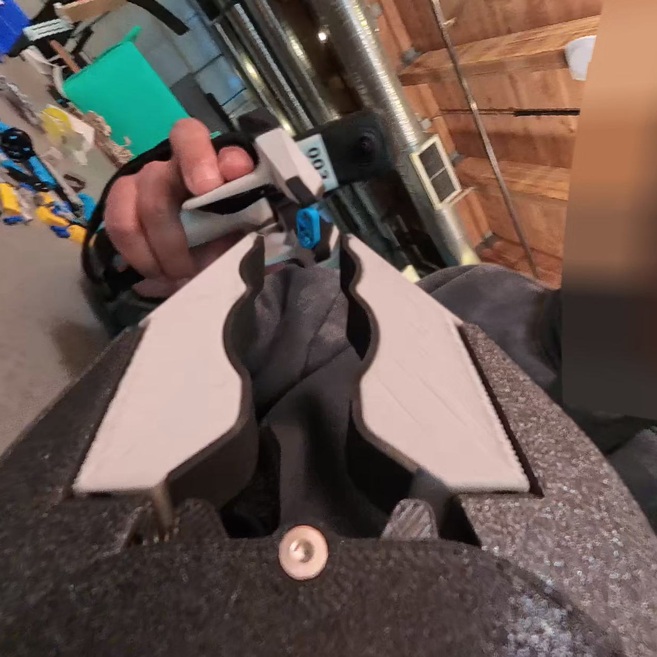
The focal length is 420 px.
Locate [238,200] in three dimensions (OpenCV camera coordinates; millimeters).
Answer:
(-49, -70, 219)

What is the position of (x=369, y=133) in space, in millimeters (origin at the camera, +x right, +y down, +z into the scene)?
(27, -133, 274)

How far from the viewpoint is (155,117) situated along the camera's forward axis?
1.264 meters

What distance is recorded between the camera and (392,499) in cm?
7.7

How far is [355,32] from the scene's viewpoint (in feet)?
10.736

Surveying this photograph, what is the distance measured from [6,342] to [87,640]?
23.8 cm

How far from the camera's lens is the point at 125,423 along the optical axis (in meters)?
0.073

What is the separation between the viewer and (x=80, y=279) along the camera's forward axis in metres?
0.368

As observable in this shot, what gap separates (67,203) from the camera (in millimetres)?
466

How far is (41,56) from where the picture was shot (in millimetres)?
1173

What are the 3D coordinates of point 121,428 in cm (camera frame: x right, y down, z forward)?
(-3.5, 1.6, 7.2)

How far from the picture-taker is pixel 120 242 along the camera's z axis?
0.226 m

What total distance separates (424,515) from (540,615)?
16 mm

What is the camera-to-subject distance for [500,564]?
0.182 feet
